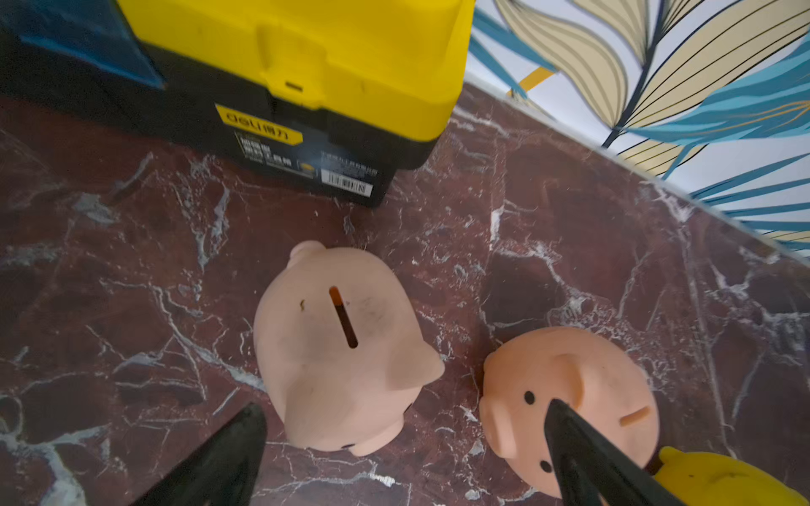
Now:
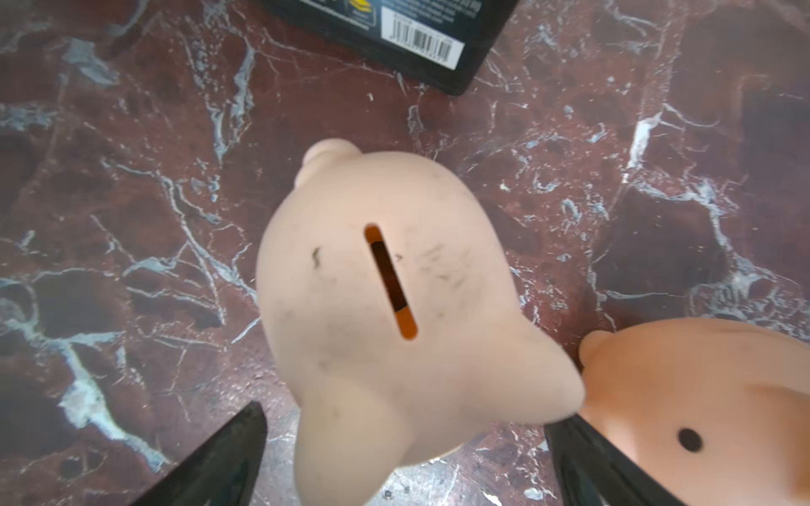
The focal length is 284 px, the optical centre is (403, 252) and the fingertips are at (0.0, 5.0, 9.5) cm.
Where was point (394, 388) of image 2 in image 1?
[345, 375]
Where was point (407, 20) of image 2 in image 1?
[337, 175]
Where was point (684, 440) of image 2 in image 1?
[527, 398]
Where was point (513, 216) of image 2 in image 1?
[423, 281]
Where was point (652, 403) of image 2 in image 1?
[512, 382]
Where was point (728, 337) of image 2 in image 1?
[550, 333]
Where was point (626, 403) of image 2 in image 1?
[501, 389]
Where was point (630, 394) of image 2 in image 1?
[502, 382]
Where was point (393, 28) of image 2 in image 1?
[329, 178]
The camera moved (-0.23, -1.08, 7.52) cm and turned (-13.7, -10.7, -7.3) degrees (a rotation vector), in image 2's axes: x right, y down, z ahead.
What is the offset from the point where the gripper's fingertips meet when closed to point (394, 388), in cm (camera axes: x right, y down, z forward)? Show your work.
Match in image 1: (345, 375)
Lens distortion: small
Without the rotation = (345, 375) rotated by (13.7, 10.7, 7.3) degrees = (391, 295)
Shift in y = 295 - 388 = -93 px
Pixels from centre = 295 - 252 = 43 px
Depth = (focal length × move down - pixels from centre × move ahead) / shift = (284 × (-1.08) - 43 × 7.52) / (-93) = (-306.72 - 323.36) / (-93) = -630.08 / (-93) = 6.8 cm
Right of the camera ≈ -0.2 cm
Down from the camera ≈ 3.0 cm
From the fingertips = (right, down, depth) - fingertips = (-0.2, 3.0, 6.8) - (0.0, 5.0, 9.5) = (-0.2, -2.0, -2.7) cm
Between the fingers? no
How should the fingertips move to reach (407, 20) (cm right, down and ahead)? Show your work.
Match in image 1: (337, 175)
Lens distortion: small, but non-square pixels can throw off triangulation
Depth ≈ 13.3 cm
Right of the camera ≈ 0.2 cm
Down from the camera ≈ -10.2 cm
From the fingertips = (right, down, depth) - fingertips = (0.2, -10.2, 13.3) - (0.0, 5.0, 9.5) = (0.2, -15.2, 3.8) cm
Between the fingers? no
